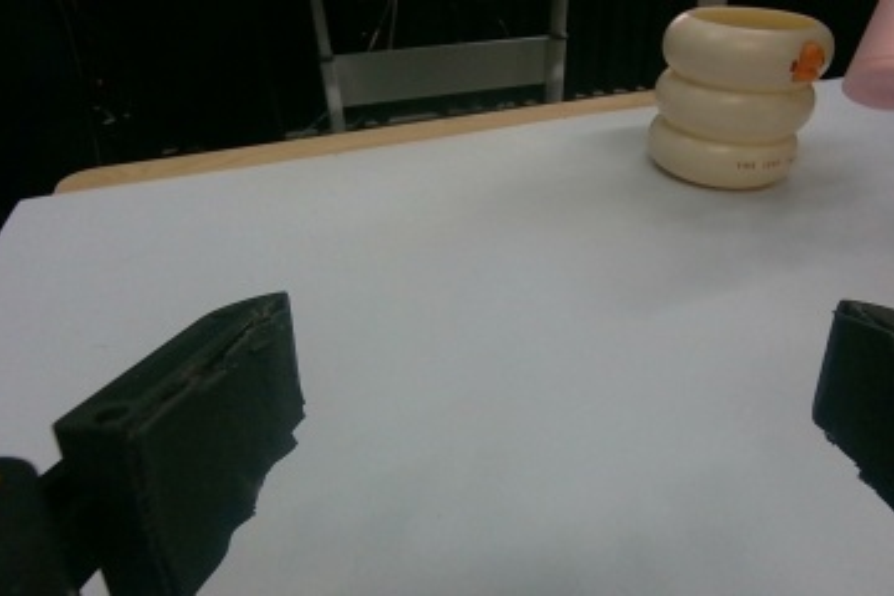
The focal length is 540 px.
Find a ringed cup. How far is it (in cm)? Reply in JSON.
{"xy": [736, 98], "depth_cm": 32.8}
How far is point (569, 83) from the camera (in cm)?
233.1
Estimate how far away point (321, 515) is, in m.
0.174
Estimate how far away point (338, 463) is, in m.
0.190
